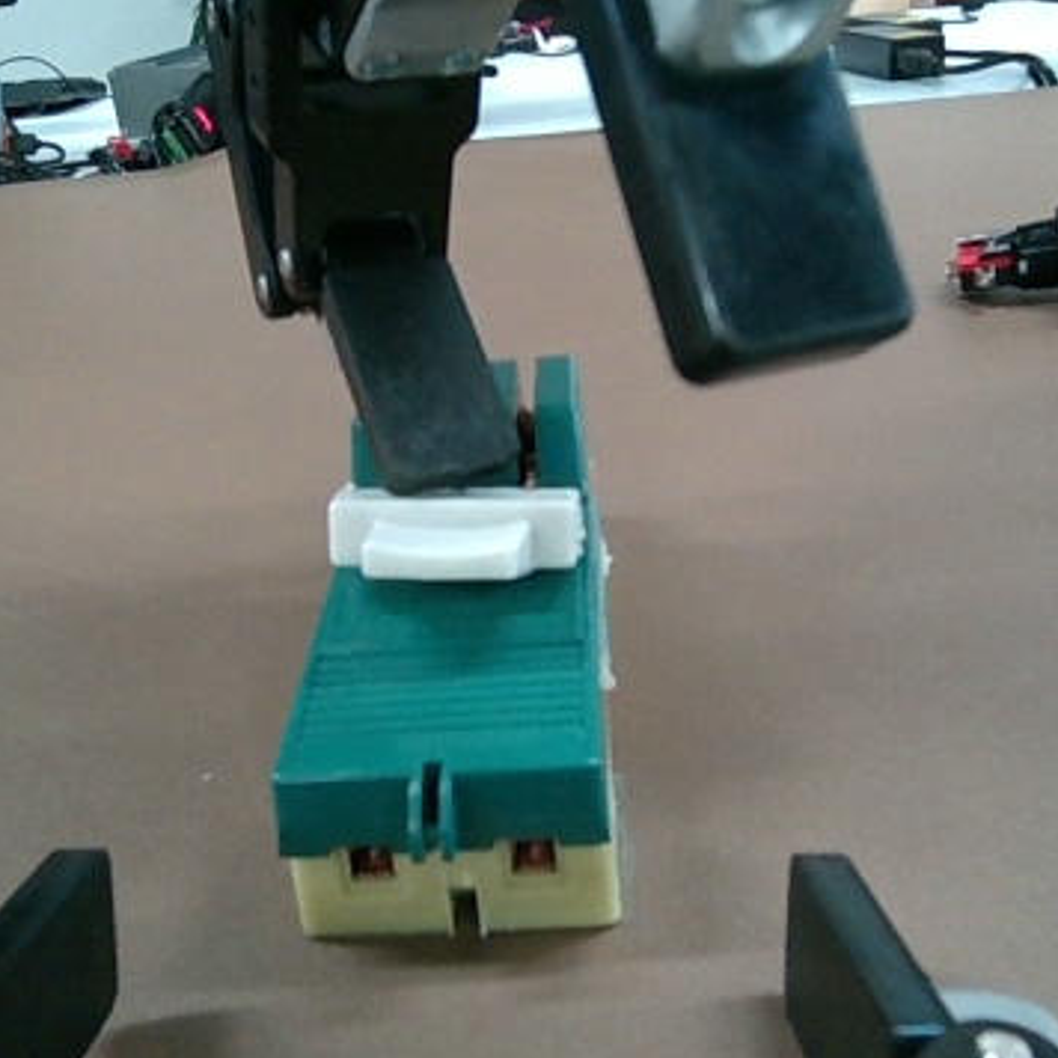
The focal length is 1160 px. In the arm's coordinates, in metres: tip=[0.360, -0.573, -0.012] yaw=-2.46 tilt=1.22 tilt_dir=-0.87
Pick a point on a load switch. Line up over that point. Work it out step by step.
Load switch: at (450, 702)
Going straight down, the gripper lands at: (454, 920)
Error right in the picture ≈ 0.003 m
Error up in the picture ≈ 0.007 m
Picture right, in the arm's axes = (cos(yaw), sin(yaw)) = (cos(-2.46), sin(-2.46)) = (-0.777, -0.630)
Picture up, in the arm's axes = (-sin(yaw), cos(yaw)) = (0.630, -0.777)
Move = error right * picture right + error up * picture up = 0.003 * (-0.777, -0.630) + 0.007 * (0.630, -0.777) = (0.002, -0.007) m
Goal = tip + move = (0.360, -0.573) + (0.002, -0.007) = (0.362, -0.580) m
Length of the move = sqrt(0.002^2 + (-0.007)^2) = 0.007 m
Lined up already (within 0.02 m)? 0.007 < 0.02, so yes
